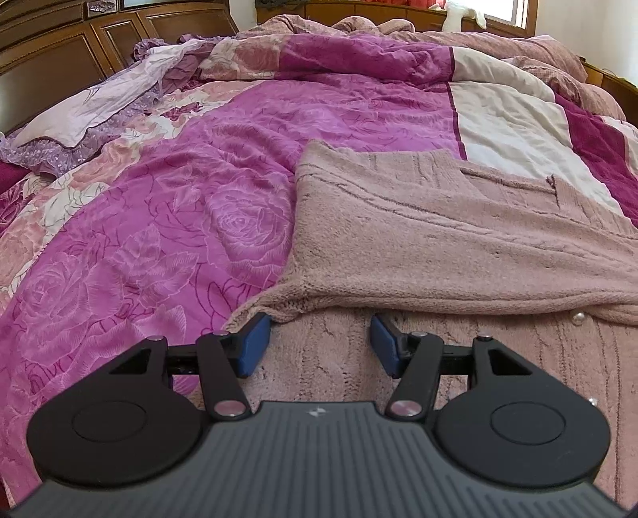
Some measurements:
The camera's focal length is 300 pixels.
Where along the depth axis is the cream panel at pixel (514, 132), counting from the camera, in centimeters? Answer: Estimated at 41.5 cm.
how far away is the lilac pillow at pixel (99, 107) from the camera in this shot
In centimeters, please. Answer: That's 40.3 cm.
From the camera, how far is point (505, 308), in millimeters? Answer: It's 150 mm away.
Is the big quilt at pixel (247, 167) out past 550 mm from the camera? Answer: No
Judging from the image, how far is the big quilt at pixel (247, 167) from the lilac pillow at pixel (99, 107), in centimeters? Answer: Straight line: 41.6 cm.
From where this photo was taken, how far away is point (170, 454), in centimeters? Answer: About 4.2 cm from the camera.
